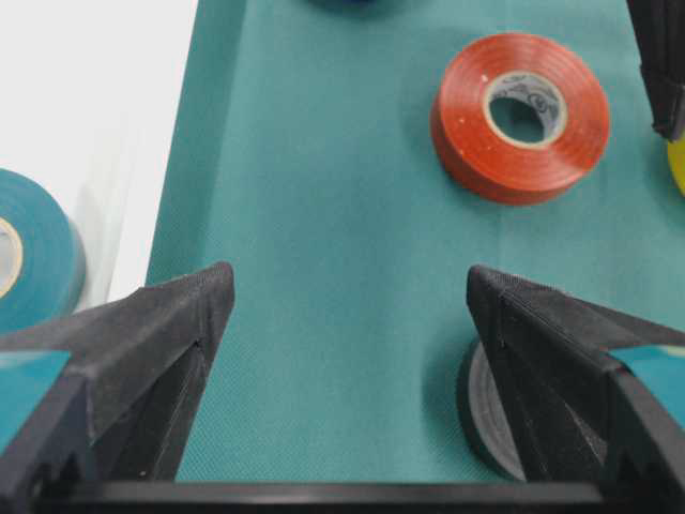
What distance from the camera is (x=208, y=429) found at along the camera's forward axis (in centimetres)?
25.1

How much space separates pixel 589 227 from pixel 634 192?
2.9cm

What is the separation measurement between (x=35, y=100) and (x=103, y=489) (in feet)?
0.781

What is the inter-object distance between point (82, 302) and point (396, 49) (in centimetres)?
17.5

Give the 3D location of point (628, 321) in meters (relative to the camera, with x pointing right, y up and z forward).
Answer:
(0.051, -0.012, 0.116)

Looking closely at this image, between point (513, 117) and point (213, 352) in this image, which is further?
point (513, 117)

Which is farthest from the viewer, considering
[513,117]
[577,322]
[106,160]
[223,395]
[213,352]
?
[513,117]

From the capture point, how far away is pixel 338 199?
28.6cm

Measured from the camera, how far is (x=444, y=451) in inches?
10.17

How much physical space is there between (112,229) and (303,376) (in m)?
0.095

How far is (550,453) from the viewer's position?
0.124m

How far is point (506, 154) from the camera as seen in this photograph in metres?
0.280

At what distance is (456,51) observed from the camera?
31.4cm

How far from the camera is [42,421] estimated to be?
3.46 inches

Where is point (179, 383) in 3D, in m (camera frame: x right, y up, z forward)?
(-0.031, -0.027, 0.137)

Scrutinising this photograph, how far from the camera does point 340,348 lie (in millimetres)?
266

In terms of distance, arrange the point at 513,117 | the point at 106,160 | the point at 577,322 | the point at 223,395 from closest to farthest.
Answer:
the point at 577,322
the point at 223,395
the point at 106,160
the point at 513,117

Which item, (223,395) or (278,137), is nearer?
(223,395)

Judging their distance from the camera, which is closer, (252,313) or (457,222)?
(252,313)

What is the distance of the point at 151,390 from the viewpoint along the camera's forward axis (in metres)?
0.136

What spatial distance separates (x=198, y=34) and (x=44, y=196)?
0.102 meters

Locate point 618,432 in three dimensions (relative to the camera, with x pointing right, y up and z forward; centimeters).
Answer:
(3.9, -2.4, 9.2)

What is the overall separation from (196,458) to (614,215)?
202mm
